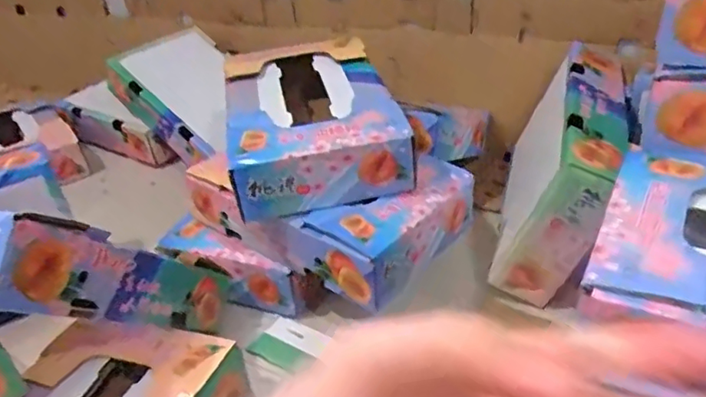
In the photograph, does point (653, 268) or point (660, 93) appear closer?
point (653, 268)

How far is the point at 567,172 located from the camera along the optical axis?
0.742m

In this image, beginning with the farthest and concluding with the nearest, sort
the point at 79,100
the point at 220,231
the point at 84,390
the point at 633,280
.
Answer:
the point at 79,100 > the point at 220,231 > the point at 84,390 > the point at 633,280

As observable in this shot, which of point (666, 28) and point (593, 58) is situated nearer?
point (666, 28)

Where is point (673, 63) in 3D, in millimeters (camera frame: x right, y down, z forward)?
(347, -146, 634)

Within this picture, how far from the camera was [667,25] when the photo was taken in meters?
0.623

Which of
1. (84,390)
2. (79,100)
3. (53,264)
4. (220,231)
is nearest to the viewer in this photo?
(53,264)

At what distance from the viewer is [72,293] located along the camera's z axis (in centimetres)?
63.5

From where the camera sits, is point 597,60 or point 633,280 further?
point 597,60

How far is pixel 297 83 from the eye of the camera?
1006 mm

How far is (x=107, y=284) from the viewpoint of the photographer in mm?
682

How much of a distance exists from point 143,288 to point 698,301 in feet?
1.980

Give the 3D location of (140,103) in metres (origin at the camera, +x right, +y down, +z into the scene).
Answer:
(-0.469, -0.210, 1.289)

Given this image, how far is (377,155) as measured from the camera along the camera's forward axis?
791mm

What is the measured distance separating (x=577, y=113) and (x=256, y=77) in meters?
0.503

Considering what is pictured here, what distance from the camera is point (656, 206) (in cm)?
58.0

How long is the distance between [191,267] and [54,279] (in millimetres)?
231

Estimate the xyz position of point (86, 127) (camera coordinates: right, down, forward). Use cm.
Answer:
(-67.8, -18.1, 148.9)

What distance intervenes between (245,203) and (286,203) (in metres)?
0.059

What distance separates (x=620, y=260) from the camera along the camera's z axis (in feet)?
1.696

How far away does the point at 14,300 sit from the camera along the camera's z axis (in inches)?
24.06

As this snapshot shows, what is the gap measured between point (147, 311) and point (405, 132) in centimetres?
41.0

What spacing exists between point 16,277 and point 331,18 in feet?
4.144
